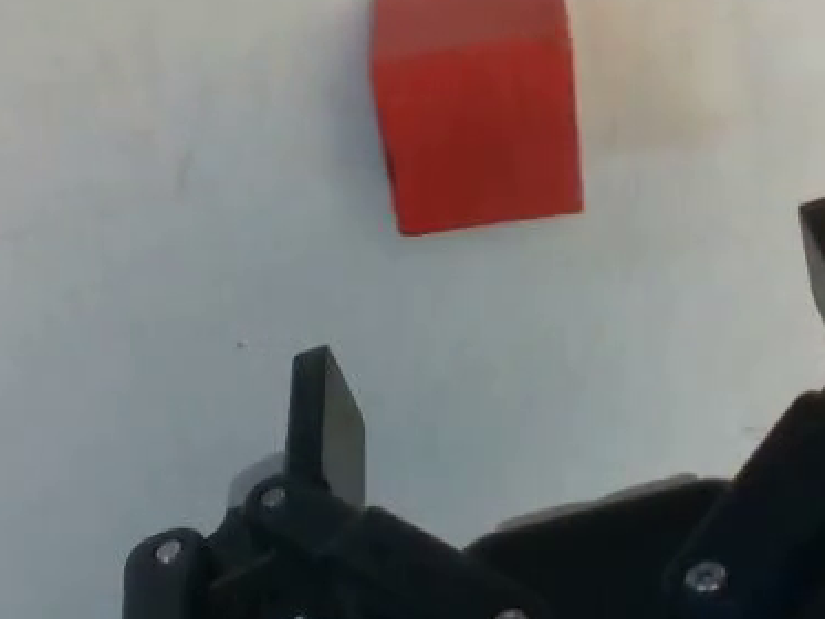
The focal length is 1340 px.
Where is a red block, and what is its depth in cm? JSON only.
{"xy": [470, 47], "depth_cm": 32.1}
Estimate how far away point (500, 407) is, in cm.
45.3
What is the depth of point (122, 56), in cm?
37.5
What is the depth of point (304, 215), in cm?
40.7
